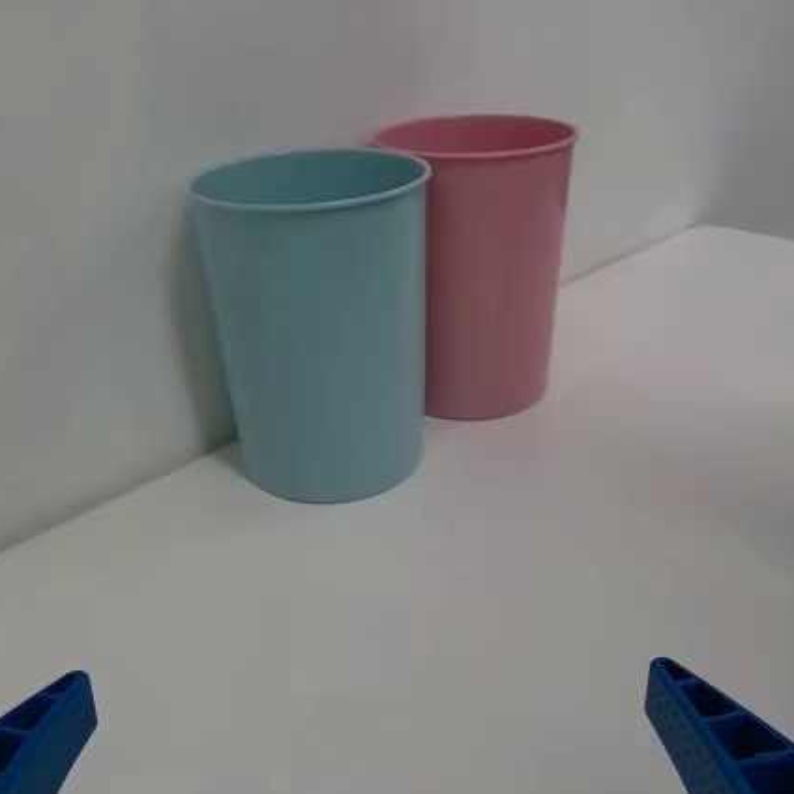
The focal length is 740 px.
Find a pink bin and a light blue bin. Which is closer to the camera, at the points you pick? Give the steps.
Pink bin: pixel (497, 206), depth ~ 54.4 cm
Light blue bin: pixel (315, 291), depth ~ 46.5 cm
Compare the depths: 46.5 < 54.4
Closer: light blue bin
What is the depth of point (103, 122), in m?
0.471
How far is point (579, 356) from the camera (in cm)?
74.3
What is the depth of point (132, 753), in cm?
39.2
